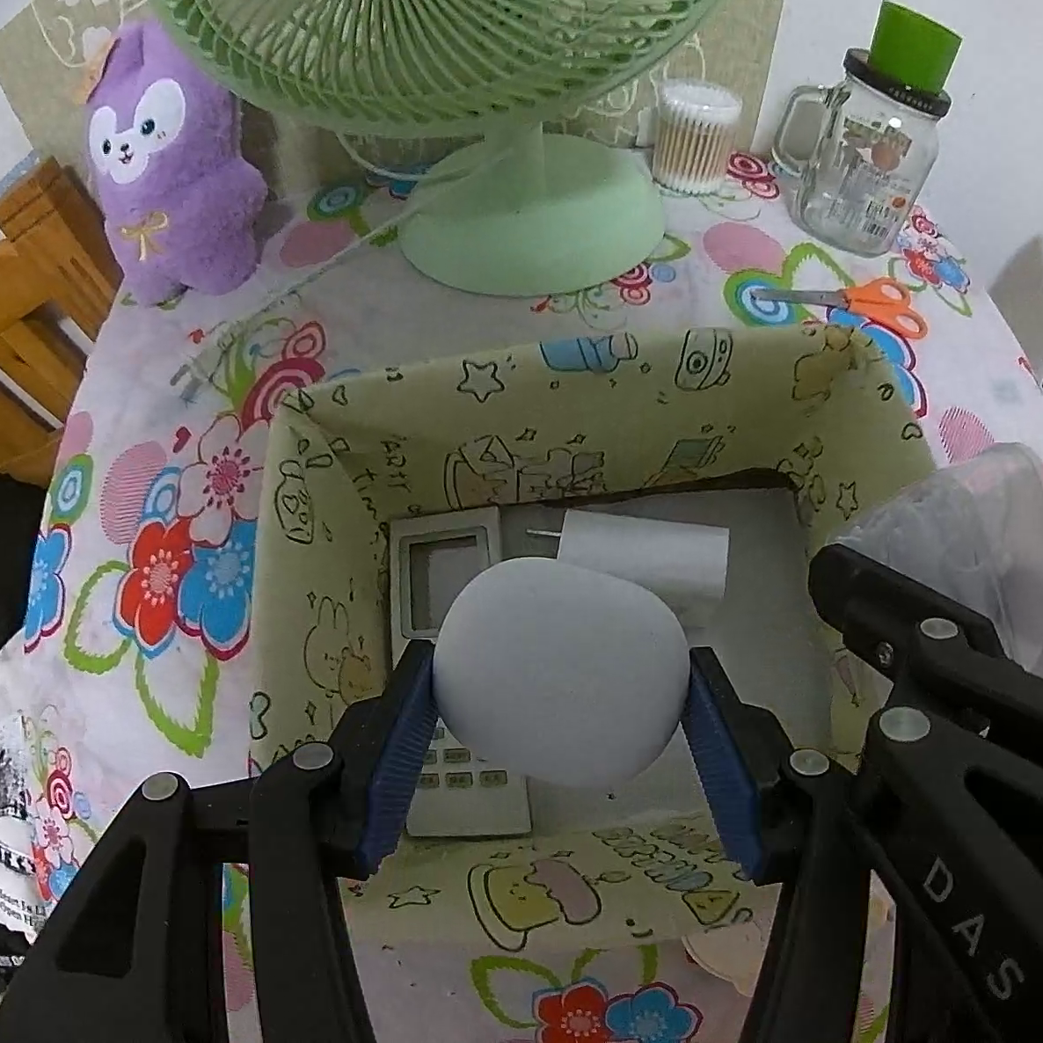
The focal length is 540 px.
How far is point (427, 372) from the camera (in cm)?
14.9
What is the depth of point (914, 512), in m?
0.094
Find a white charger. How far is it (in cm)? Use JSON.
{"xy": [644, 551], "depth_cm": 17.4}
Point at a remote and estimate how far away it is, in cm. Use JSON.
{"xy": [446, 569], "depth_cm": 20.0}
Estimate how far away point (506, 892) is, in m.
0.111
